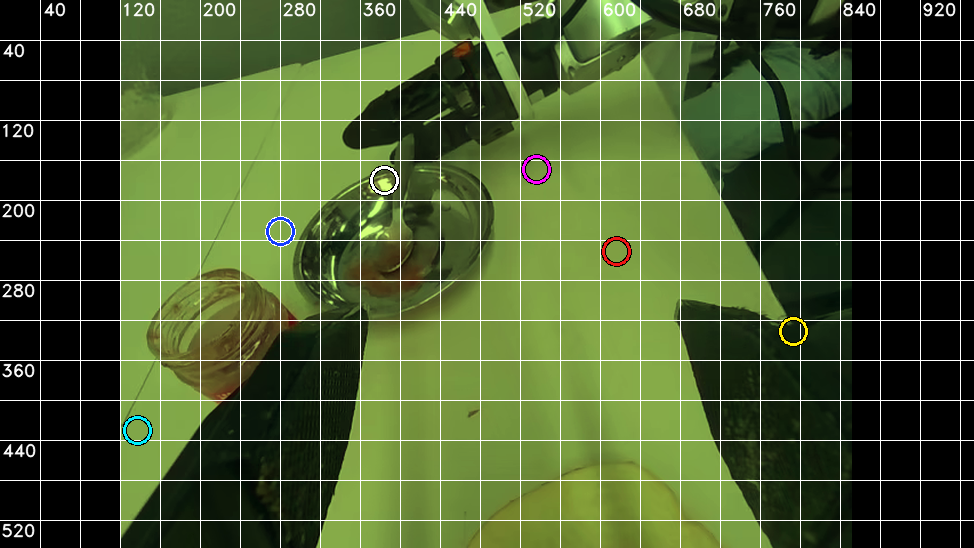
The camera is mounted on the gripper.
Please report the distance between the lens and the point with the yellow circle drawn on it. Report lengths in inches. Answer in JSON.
{"value_in": 2.8}
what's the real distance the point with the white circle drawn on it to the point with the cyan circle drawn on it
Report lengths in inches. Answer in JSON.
{"value_in": 8.9}
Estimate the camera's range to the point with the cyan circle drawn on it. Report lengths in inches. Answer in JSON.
{"value_in": 10.8}
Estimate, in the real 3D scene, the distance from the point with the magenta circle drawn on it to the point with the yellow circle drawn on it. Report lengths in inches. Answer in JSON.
{"value_in": 11.2}
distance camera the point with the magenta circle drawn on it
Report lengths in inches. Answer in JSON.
{"value_in": 13.5}
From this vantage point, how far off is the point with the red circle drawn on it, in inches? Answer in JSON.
{"value_in": 11.0}
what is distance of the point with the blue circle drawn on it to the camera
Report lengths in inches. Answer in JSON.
{"value_in": 14.5}
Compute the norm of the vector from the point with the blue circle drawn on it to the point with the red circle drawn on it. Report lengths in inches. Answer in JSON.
{"value_in": 10.4}
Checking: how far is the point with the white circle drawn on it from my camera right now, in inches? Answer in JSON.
{"value_in": 13.4}
